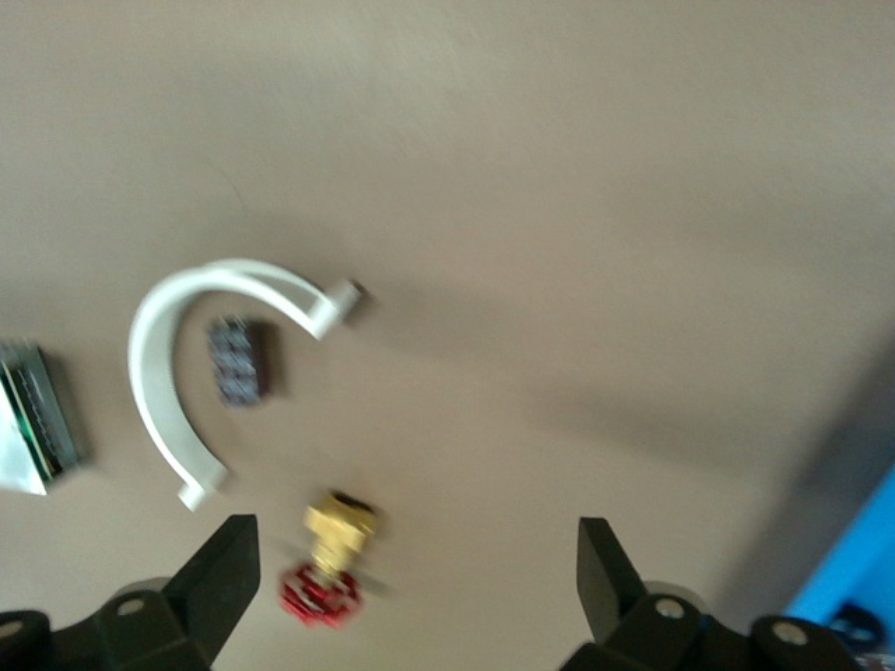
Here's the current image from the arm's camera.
Operator: Compute the x-y correction (end-effector frame, no approach) needed to point the gripper at the small dark module at x=234, y=359. Answer in inches. Tell me briefly.
Robot: 4.4 in left and 1.6 in up should do it.
Operator: Give me the fingertip distance to the red handle at x=322, y=597. Answer in inches. Tell me briefly.
Robot: 8.4 in, roughly.
Operator: How far ahead of the fingertips, along the approach axis, is the small dark module at x=234, y=359? Answer in inches. Tell me briefly.
Robot: 5.6 in ahead.
